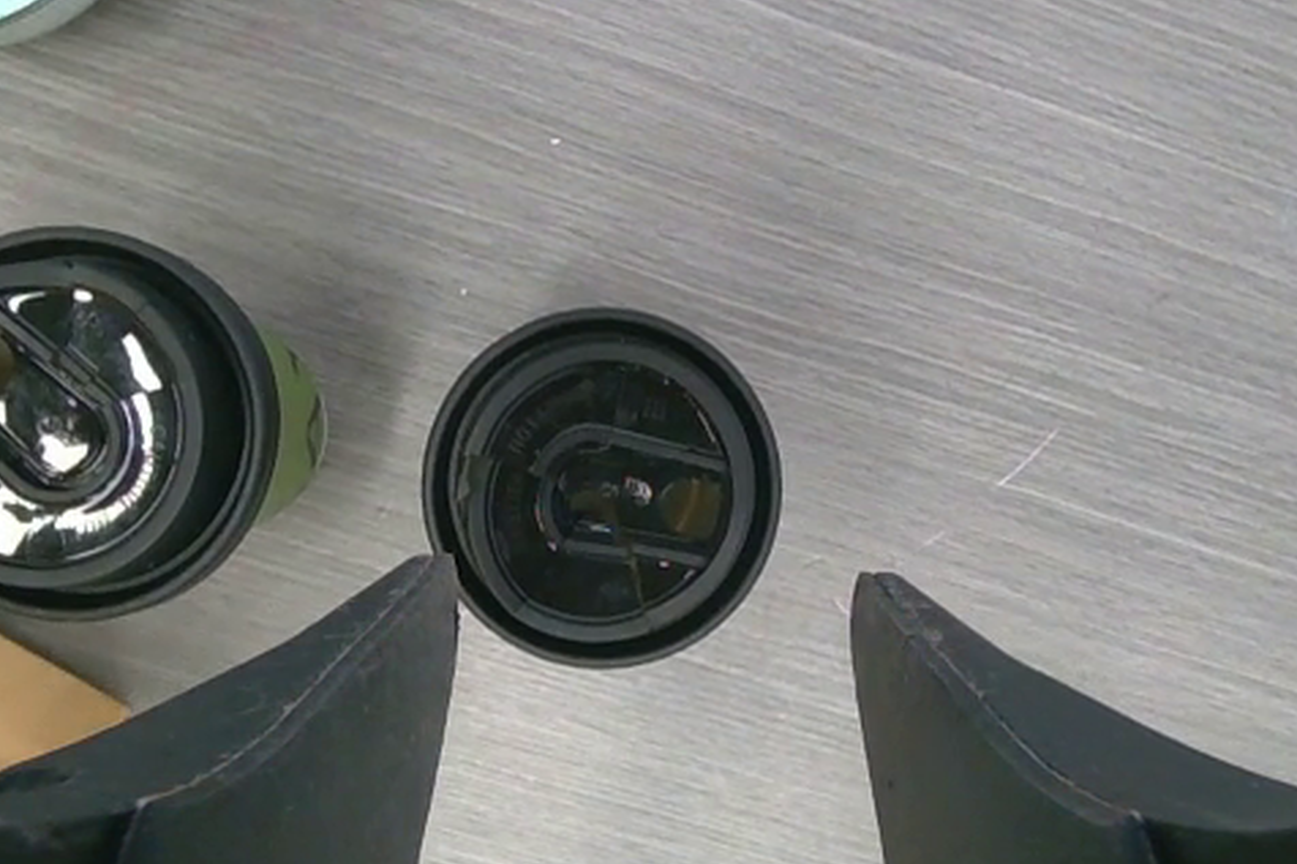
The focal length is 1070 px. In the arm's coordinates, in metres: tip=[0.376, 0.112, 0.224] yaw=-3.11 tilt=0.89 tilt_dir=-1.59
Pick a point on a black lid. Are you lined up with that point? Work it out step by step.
Black lid: pixel (600, 472)
Spot straight below the gripper: (628, 545)
Offset right in the image ≈ -0.006 m
Offset up in the image ≈ 0.017 m
Image right, in the arm's axes = (cos(yaw), sin(yaw)) = (cos(-3.11), sin(-3.11)) = (-1.000, -0.032)
Image up, in the arm's axes = (-sin(yaw), cos(yaw)) = (0.032, -1.000)
Move = offset right × image right + offset up × image up = -0.006 × (-1.000, -0.032) + 0.017 × (0.032, -1.000) = (0.007, -0.017) m
New position = tip + move = (0.376, 0.112) + (0.007, -0.017) = (0.383, 0.095) m
Distance to move = √(0.007² + (-0.017)²) = 0.018 m
Lined up (within 0.02 m)? 0.018 < 0.02, so yes
